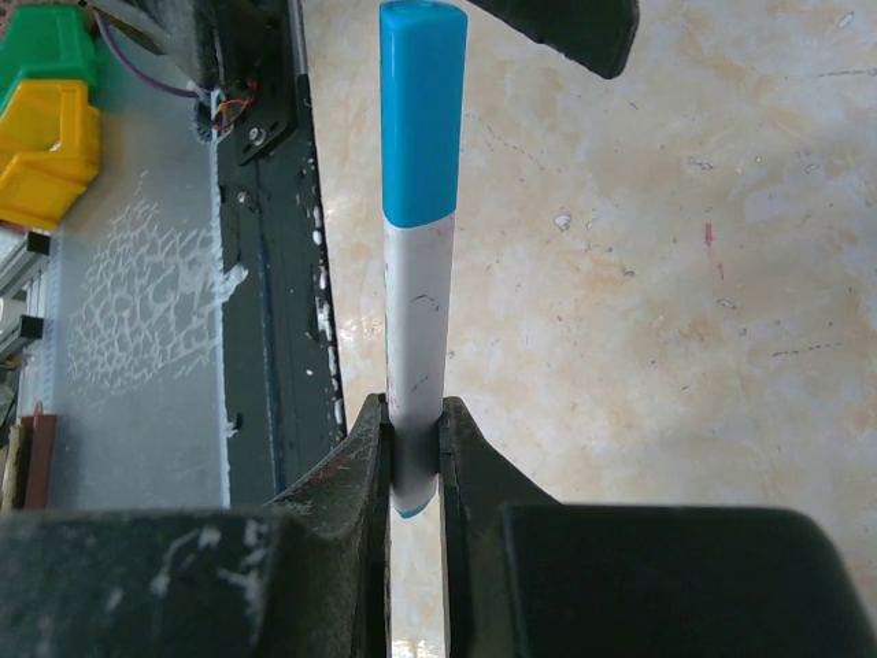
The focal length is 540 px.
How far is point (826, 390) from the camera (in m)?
0.189
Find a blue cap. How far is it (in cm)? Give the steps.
Position in the image: (421, 33)
Edge pixels: (381, 113), (461, 113)
Size in pixels = 461 − 381 = 80 px
True size ≈ 1.1 cm
Distance = focal length × true size ÷ size in pixels = 540 × 1.1 ÷ 80 = 7.4 cm
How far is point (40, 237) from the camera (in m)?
0.711
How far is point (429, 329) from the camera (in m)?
0.101
